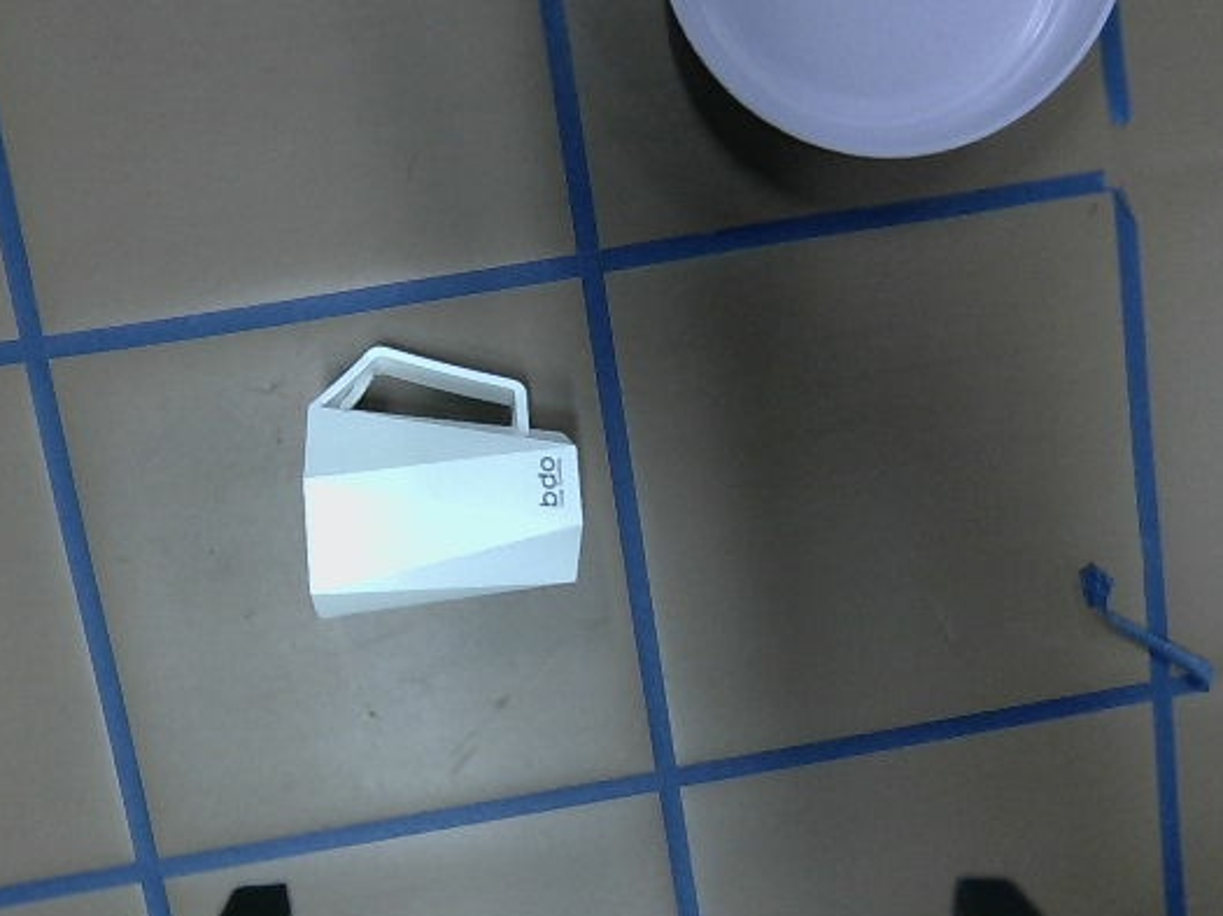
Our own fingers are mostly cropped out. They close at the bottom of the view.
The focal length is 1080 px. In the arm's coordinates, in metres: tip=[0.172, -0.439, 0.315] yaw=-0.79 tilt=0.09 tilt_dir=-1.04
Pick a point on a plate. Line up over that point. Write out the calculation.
Plate: at (877, 50)
Where the gripper would land: (517, 568)
Gap right in the picture ≈ 0.160 m
Gap up in the picture ≈ 0.211 m
Picture right, in the arm's axes = (cos(yaw), sin(yaw)) = (cos(-0.79), sin(-0.79)) = (0.704, -0.710)
Picture up, in the arm's axes = (-sin(yaw), cos(yaw)) = (0.710, 0.704)
Move = gap right × picture right + gap up × picture up = 0.160 × (0.704, -0.710) + 0.211 × (0.710, 0.704) = (0.262, 0.035) m
Goal = tip + move = (0.172, -0.439) + (0.262, 0.035) = (0.434, -0.404) m
Distance to move = √(0.262² + 0.035²) = 0.264 m
Lined up before the move (within 0.02 m)? 0.264 ≥ 0.02, so no
